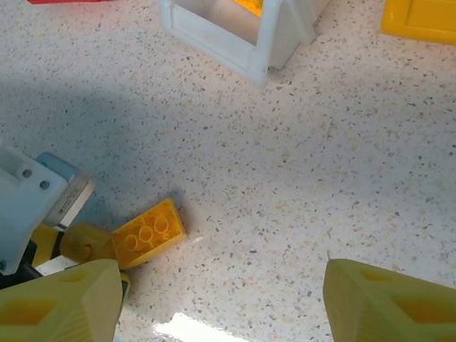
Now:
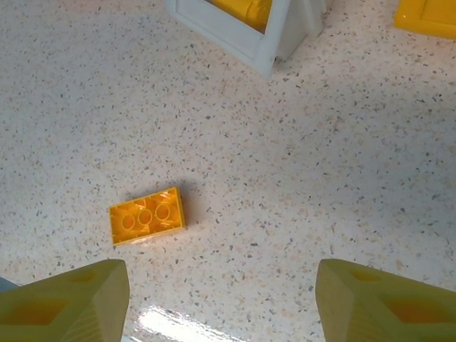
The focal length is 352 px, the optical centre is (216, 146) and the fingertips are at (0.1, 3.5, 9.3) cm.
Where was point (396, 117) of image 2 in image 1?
[388, 122]
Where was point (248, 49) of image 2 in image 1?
[241, 61]
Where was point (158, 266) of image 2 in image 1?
[162, 275]
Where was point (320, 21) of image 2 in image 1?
[311, 29]
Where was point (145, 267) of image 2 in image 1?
[150, 276]
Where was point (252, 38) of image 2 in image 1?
[244, 49]
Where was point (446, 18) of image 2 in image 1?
[431, 23]
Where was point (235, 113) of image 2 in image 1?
[231, 122]
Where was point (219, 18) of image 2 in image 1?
[213, 31]
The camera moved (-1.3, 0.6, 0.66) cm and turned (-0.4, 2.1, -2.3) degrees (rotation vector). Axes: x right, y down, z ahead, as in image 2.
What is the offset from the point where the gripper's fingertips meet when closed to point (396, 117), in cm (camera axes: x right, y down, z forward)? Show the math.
Match in image 1: (388, 122)
Lens distortion: small
With the camera's turn undone = (388, 122) rotated by (0.4, -2.1, 2.3) degrees = (373, 127)
Parallax in x = 373 - 396 = -23 px
Pixels from centre = 373 - 216 = 157 px
Depth = (focal length · move right - pixels from centre · move ahead) / parallax = (352 · (-1.3) - 157 · 0.66) / (-23) = (-457.6 - 103.62) / (-23) = -561.22 / (-23) = 24.4 cm
Right of the camera = (x - centre x) · depth / focal length = (396 - 216) · 24.4 / 352 = 12.5 cm
Down from the camera = (y - centre y) · depth / focal length = (117 - 146) · 24.4 / 352 = -2.0 cm
From the fingertips = (right, down, depth) - fingertips = (12.5, -2.0, 24.4) - (0.1, 3.5, 9.3) = (12.4, -5.5, 15.1) cm
Between the fingers? no
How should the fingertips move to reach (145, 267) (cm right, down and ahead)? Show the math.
Match in image 1: (150, 276)
Lens distortion: small, but the point shifts too little to triangulate reliably
Depth ≈ 28.6 cm
Right of the camera = (x - centre x) · depth / focal length = (145 - 216) · 28.6 / 352 = -5.8 cm
Down from the camera = (y - centre y) · depth / focal length = (267 - 146) · 28.6 / 352 = 9.8 cm
From the fingertips = (right, down, depth) - fingertips = (-5.8, 9.8, 28.6) - (0.1, 3.5, 9.3) = (-5.9, 6.3, 19.3) cm
Between the fingers? no
